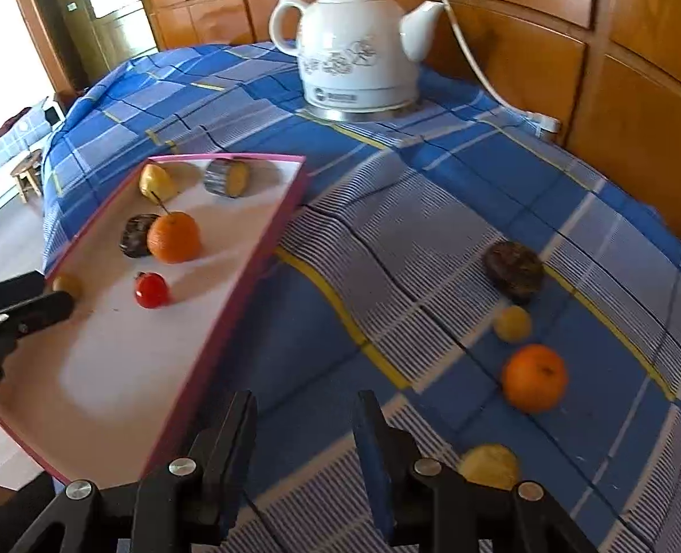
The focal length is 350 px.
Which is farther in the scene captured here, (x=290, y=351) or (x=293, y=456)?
(x=290, y=351)

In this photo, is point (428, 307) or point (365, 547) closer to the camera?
point (365, 547)

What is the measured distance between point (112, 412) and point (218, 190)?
0.21m

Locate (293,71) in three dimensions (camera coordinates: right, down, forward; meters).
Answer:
(-0.068, -0.339, 0.506)

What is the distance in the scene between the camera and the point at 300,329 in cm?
21.0

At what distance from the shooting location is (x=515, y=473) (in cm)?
14.2

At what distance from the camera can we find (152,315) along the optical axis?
0.23m

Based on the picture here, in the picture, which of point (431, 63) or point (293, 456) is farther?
point (431, 63)

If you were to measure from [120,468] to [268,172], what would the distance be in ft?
0.89

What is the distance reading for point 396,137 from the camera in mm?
355

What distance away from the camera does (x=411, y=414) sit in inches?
7.39

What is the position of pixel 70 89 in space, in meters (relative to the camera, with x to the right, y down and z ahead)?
(-1.881, -1.430, 1.713)

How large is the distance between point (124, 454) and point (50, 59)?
2819mm

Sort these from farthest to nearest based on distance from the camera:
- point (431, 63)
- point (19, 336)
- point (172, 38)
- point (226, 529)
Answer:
1. point (172, 38)
2. point (431, 63)
3. point (19, 336)
4. point (226, 529)

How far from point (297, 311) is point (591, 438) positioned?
215 millimetres

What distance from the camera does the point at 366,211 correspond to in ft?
0.90

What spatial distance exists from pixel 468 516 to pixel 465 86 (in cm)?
54.0

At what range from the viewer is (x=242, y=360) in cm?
19.9

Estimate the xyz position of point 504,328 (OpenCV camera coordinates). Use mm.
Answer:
(106, 31, 207)

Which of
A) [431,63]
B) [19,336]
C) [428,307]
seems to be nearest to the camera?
[19,336]

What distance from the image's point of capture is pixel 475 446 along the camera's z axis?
0.571ft

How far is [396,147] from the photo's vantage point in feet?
1.09

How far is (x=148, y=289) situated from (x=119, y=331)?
0.146ft
